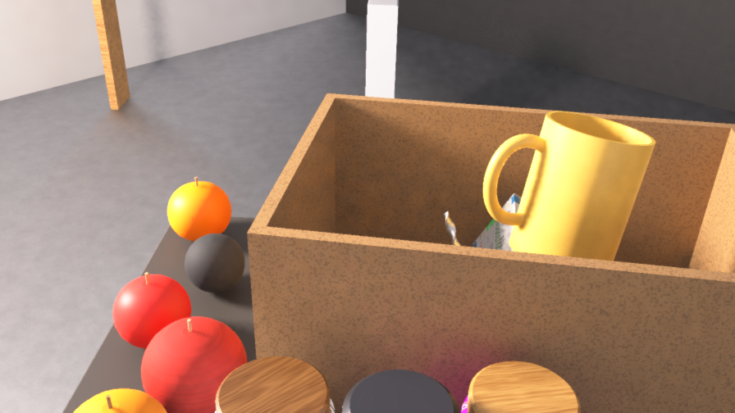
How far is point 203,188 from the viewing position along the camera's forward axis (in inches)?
28.78

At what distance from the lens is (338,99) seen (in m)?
0.666

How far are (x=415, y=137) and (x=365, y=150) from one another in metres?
0.052

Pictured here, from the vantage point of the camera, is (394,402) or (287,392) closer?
(394,402)

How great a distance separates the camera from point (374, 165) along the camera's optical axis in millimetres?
695

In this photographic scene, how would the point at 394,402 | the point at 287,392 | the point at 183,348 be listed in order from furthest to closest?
the point at 183,348 → the point at 287,392 → the point at 394,402

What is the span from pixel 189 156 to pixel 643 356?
244.2 centimetres

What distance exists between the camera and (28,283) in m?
1.975

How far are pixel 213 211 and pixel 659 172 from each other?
44.0cm

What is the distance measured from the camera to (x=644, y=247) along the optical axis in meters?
0.695

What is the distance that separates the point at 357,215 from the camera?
727 millimetres

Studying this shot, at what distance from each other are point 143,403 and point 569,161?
0.335m

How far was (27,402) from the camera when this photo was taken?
1.586 metres

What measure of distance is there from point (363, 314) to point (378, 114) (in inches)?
10.03

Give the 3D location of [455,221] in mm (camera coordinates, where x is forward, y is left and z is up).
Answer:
(713, -90, -15)

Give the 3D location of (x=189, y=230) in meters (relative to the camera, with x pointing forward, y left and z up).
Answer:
(0.722, 0.185, -0.025)

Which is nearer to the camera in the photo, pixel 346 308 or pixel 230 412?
pixel 230 412

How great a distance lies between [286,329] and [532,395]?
0.173 metres

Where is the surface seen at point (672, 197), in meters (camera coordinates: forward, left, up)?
(0.664, -0.290, 0.009)

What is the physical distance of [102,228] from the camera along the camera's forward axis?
7.355 feet

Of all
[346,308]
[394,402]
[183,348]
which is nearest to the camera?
[394,402]

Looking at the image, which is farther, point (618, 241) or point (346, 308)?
point (618, 241)

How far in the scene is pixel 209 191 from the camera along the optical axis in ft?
2.393
